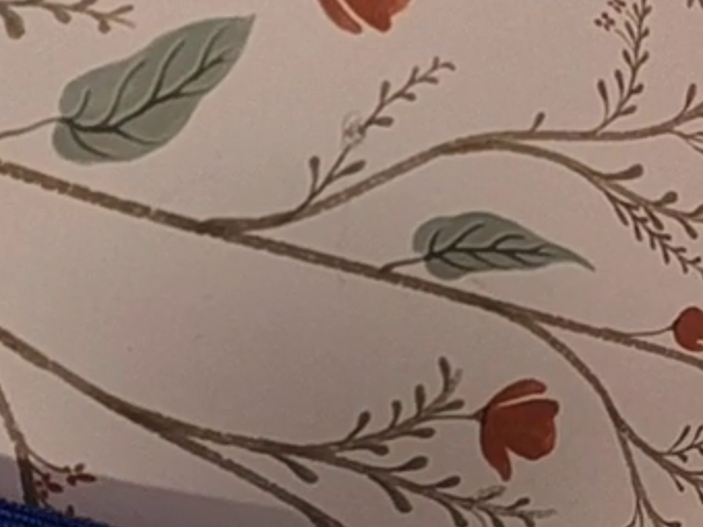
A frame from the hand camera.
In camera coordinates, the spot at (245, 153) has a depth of 9.6 cm.
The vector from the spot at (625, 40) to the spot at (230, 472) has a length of 9.9 cm.
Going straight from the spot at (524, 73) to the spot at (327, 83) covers 3.3 cm.
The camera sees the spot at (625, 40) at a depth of 11.7 cm.
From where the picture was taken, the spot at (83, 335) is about 8.9 cm away.
